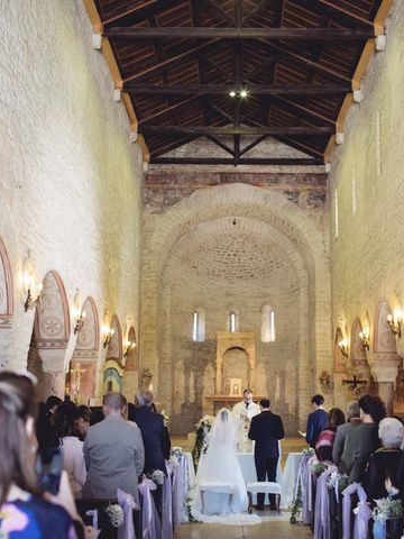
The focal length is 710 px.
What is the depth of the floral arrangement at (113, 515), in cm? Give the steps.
Edges: (114, 503), (114, 527)
Actual size ≈ 17.6 cm
Size in pixels = 527 − 503 = 24 px
Depth = focal length × actual size / size in pixels = 710 × 17.6 / 24 = 520.7 cm
